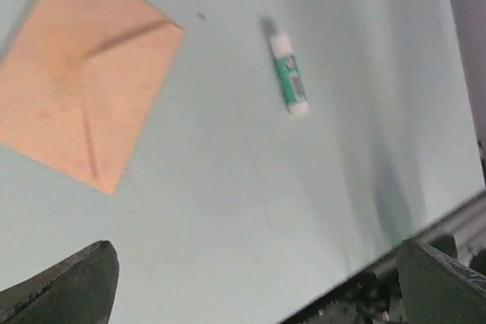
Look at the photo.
Question: In the left-right direction, how far is the envelope at (75, 73) from the fingers? (in inches)
Answer: Left by 5.6 inches.

Question: How far back from the lens is the envelope at (75, 73)? (in inches)
Answer: 14.8 inches.

